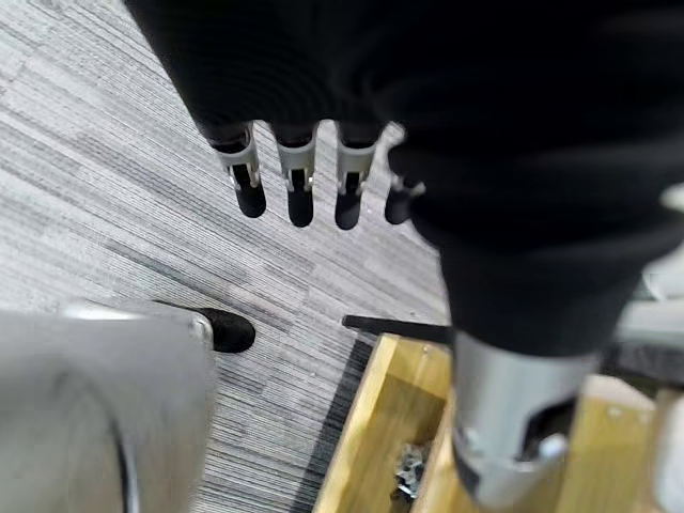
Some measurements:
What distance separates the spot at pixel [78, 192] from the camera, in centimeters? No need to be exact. 47 cm
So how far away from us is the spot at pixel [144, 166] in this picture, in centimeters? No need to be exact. 50 cm
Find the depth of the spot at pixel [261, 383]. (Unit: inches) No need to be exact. 22 in
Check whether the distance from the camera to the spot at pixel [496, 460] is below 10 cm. yes
